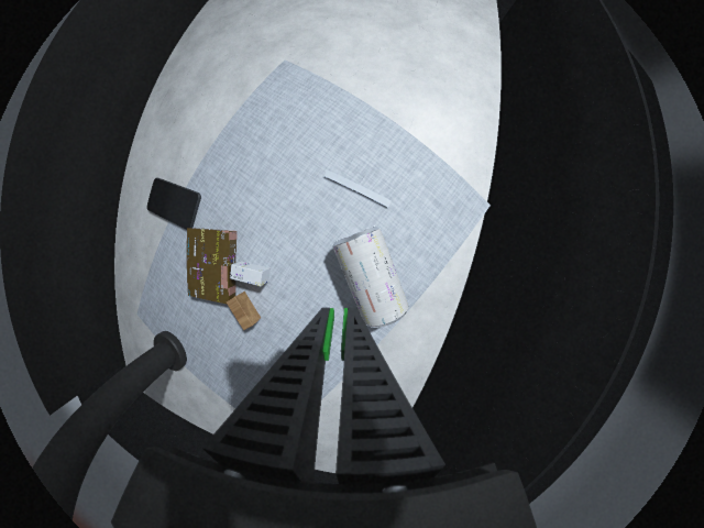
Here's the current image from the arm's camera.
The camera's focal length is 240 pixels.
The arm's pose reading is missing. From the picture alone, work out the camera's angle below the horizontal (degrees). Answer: 81
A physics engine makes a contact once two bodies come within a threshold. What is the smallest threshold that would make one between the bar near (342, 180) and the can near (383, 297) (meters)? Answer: 0.04
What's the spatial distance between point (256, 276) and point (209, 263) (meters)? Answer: 0.09
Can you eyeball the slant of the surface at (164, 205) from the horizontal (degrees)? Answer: 0
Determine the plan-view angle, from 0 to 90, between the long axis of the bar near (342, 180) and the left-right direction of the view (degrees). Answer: 27
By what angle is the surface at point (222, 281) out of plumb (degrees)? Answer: 88
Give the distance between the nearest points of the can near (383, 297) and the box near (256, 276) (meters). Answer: 0.11
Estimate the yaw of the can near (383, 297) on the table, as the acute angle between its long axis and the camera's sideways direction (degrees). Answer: 68
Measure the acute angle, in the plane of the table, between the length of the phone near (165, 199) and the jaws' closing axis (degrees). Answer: 23
